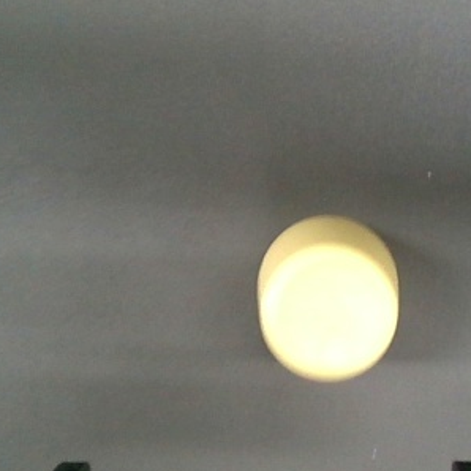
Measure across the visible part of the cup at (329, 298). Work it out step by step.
Real span ≈ 6.0 cm
Opposite edges: (256, 298), (399, 298)
Apparent span = 399 - 256 = 143 px
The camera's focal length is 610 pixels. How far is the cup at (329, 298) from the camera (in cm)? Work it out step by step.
Distance = focal length × real span / apparent span = 610 × 6.0 / 143 = 25.6 cm
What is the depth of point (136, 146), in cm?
33.4
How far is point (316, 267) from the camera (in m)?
0.249
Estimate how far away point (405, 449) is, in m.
0.351
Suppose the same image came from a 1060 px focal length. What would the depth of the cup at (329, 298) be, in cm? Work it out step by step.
Distance = focal length × real span / apparent span = 1060 × 6.0 / 143 = 44.5 cm
